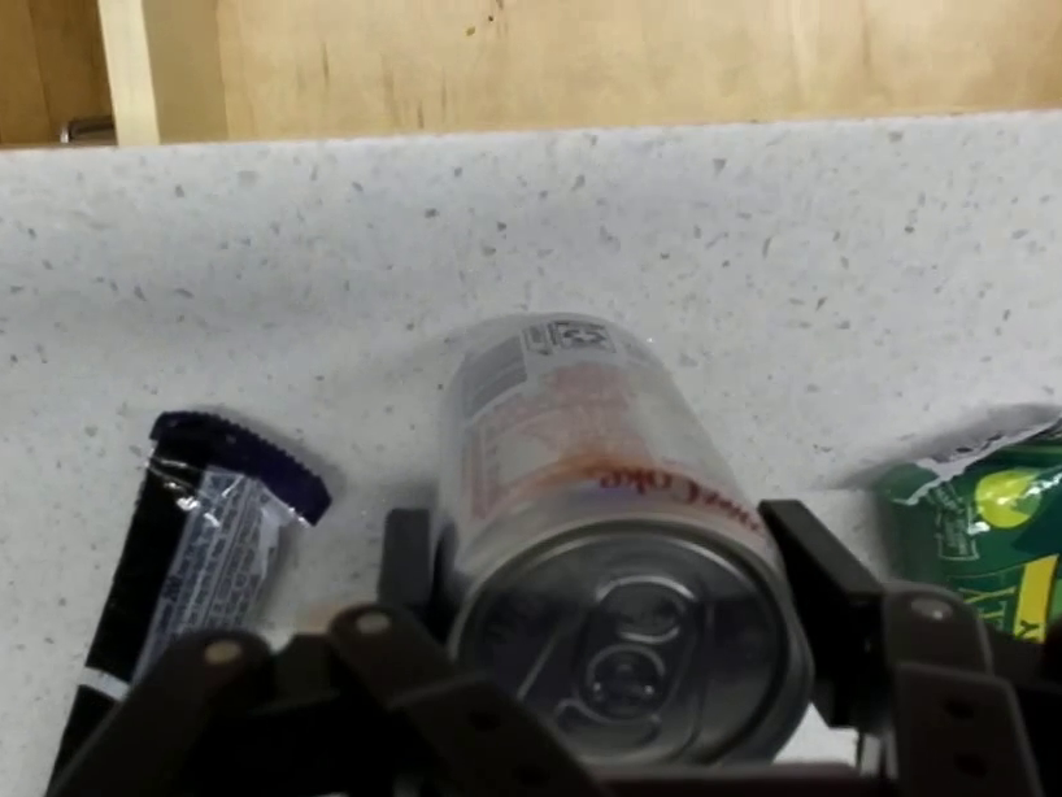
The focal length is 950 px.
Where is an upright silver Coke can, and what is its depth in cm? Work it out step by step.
Location: (614, 551)
Edge pixels: (439, 542), (772, 535)
Size in the image = √((772 − 439)² + (542 − 535)²) = 333 px
Actual size ≈ 5.0 cm
Distance from the camera = focal length × actual size ÷ size in the image = 950 × 5.0 ÷ 333 = 14.3 cm
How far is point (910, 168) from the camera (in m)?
0.216
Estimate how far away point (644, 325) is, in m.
0.231
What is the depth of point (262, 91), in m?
0.358
